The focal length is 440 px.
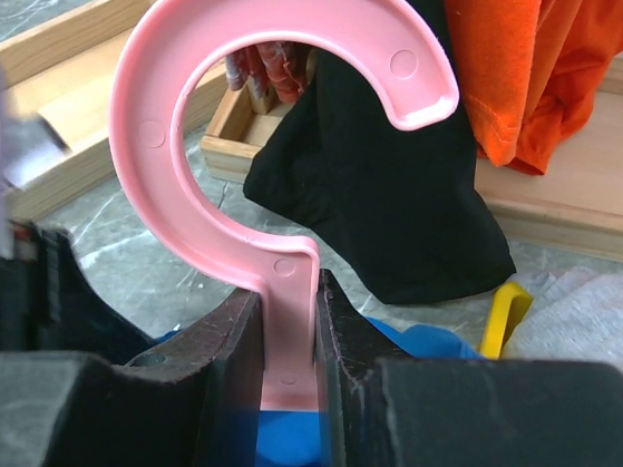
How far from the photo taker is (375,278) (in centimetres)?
36.4

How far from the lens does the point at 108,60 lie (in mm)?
572

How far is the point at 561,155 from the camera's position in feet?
1.507

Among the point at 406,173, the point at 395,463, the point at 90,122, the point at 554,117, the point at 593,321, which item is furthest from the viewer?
the point at 90,122

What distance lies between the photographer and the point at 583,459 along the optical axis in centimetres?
3.0

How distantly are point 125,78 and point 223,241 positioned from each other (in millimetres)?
43

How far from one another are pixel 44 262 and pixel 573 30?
47.9 cm

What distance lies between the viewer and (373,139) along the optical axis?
0.230m

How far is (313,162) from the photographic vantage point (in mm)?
408

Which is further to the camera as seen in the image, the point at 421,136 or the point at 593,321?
the point at 593,321

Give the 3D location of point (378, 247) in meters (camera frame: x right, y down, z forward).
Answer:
(0.049, 0.011, 0.324)

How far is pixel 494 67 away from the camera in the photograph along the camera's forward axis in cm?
16.7

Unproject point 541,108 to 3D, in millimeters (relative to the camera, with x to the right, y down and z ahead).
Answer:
(245, -133, 465)

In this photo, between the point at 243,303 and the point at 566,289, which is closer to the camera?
the point at 243,303

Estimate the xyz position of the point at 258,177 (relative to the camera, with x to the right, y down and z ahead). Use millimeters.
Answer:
(-50, -52, 410)

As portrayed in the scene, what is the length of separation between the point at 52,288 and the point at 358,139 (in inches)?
7.19

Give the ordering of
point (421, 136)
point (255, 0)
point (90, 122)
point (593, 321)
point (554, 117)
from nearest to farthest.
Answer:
point (255, 0), point (421, 136), point (593, 321), point (554, 117), point (90, 122)

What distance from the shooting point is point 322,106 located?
0.808 feet

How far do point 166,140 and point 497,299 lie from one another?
0.990ft

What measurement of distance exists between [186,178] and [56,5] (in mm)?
736

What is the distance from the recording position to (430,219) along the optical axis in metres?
0.268

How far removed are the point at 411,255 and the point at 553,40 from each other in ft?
0.625

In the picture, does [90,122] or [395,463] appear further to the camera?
[90,122]
